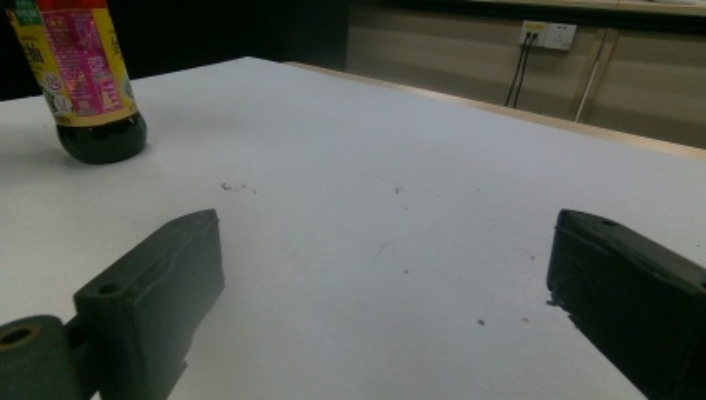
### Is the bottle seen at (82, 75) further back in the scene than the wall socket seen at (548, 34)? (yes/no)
no

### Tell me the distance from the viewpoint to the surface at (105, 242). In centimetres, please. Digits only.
21.9

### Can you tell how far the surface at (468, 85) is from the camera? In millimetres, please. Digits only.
1478

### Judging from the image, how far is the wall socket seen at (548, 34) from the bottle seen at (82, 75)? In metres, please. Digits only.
1.397

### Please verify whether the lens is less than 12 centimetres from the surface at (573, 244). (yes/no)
yes

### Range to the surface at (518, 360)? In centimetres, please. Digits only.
15.6

